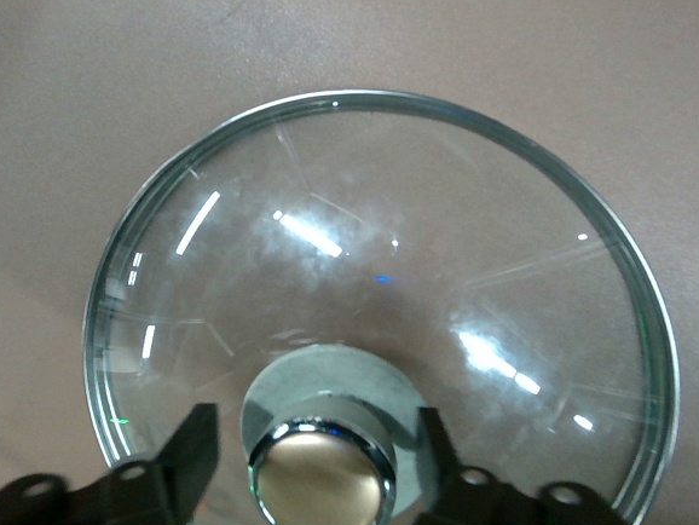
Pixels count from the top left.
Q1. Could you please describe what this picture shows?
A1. A round, clear glass lid with a shiny metallic knob lies on a plain beige-grey surface, with two black gripper fingers on either side of the knob.

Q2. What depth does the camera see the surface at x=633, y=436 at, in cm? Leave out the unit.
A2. 18.2

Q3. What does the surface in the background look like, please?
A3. It is a plain, smooth, beige-grey surface.

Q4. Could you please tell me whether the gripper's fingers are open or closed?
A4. Open

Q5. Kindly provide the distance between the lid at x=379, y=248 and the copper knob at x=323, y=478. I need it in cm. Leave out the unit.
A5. 8.7

